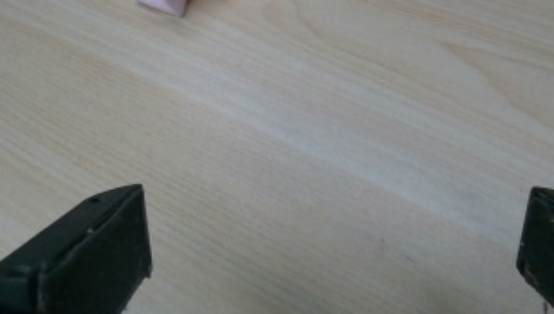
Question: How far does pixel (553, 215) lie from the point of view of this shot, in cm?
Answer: 7.5 centimeters

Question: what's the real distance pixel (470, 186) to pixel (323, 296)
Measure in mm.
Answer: 63 millimeters

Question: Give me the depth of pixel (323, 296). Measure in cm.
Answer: 12.2 centimeters

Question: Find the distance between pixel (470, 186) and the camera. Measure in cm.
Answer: 13.2 centimeters

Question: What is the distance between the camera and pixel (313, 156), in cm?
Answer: 14.5 centimeters

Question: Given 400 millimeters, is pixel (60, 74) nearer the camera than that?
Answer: yes

